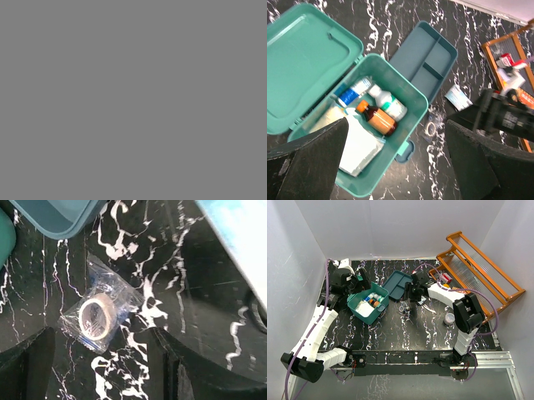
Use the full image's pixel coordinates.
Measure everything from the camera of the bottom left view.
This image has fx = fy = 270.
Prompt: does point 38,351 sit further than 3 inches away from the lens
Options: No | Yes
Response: Yes

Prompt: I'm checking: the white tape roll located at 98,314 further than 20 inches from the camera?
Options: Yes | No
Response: No

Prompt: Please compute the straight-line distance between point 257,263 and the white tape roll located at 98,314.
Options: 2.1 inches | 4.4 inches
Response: 4.4 inches

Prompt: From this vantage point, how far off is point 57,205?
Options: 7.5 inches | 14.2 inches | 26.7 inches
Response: 7.5 inches

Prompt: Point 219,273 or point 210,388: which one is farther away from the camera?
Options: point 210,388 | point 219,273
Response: point 219,273

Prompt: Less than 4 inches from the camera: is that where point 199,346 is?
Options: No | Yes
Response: No

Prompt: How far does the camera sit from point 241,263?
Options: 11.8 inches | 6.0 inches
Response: 6.0 inches

